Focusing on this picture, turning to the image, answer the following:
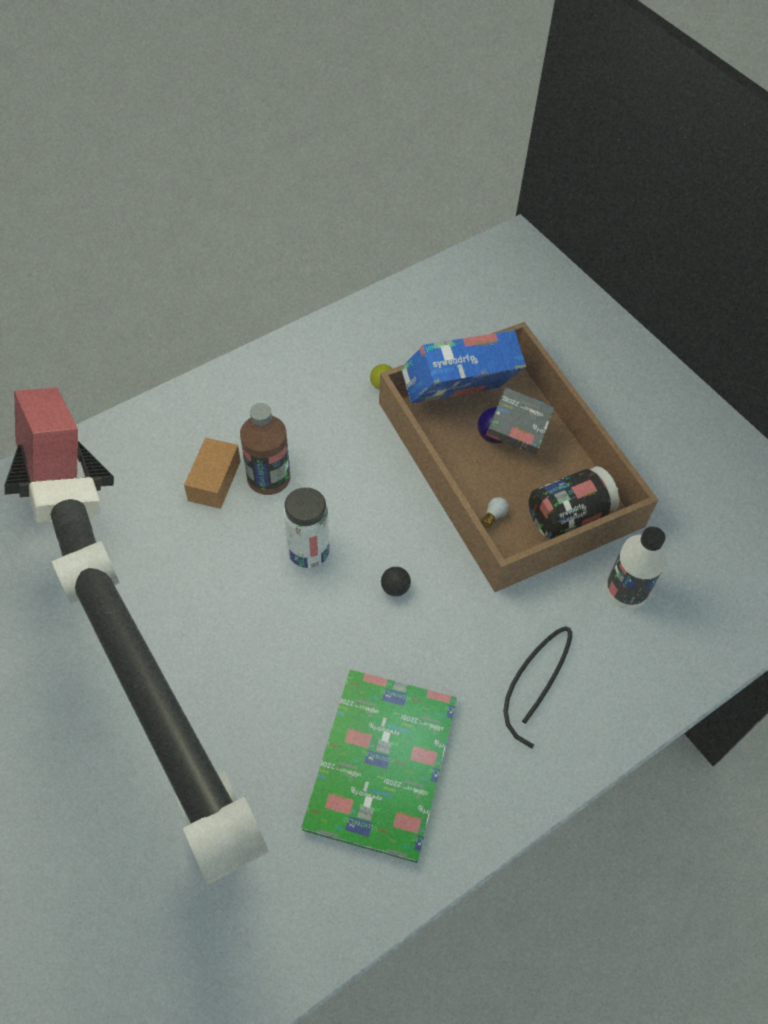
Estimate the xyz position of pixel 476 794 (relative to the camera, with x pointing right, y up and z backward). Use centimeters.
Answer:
(11.7, -35.9, -123.3)

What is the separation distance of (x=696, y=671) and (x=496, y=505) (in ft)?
1.188

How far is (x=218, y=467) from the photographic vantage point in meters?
1.438

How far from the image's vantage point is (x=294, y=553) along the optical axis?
4.500ft

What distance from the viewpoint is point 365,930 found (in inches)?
45.02

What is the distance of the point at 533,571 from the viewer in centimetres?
139.3

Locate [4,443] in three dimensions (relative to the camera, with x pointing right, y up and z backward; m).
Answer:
(-1.029, 0.186, -2.634)

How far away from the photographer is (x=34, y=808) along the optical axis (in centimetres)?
120.8

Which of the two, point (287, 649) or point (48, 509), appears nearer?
point (48, 509)

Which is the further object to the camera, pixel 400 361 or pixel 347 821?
pixel 400 361

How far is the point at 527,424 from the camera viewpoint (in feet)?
4.780

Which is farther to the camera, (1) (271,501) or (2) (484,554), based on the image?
(1) (271,501)

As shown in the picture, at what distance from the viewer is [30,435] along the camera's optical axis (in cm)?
128.6

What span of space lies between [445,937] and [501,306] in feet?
4.181

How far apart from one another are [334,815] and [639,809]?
117.7 cm

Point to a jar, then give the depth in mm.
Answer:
(306,527), 1308 mm

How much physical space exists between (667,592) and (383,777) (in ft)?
1.623

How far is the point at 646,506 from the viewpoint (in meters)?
1.392
